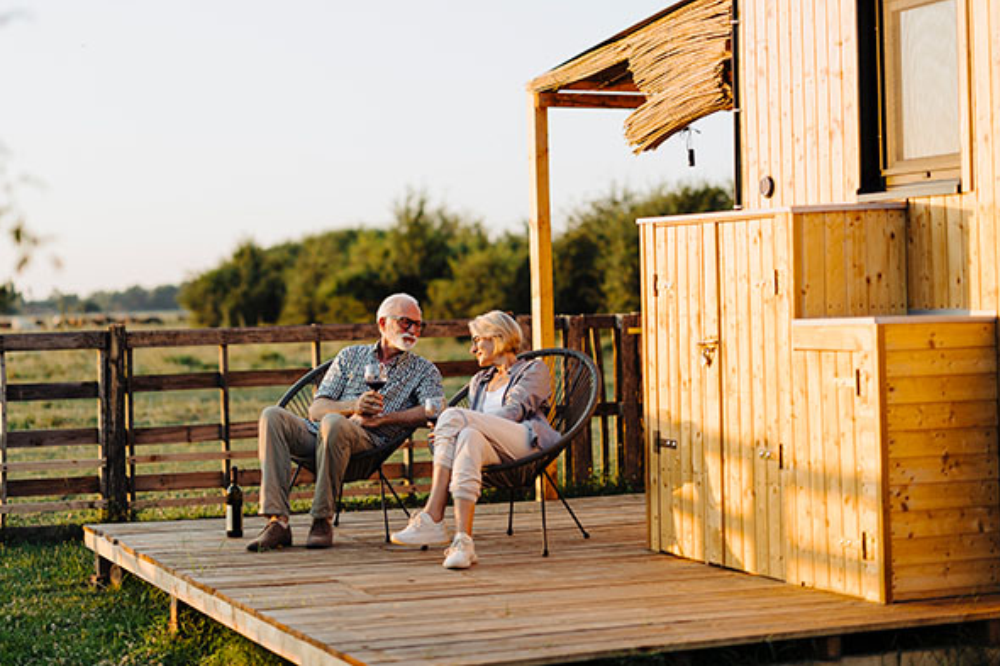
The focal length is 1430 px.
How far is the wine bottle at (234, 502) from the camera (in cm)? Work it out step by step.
Edges: (234, 466), (234, 538)
Real size ≈ 35.9 cm
Size in pixels = 538 - 466 = 72 px
Distance = focal length * real size / size in pixels = 1430 * 35.9 / 72 = 713.0 cm
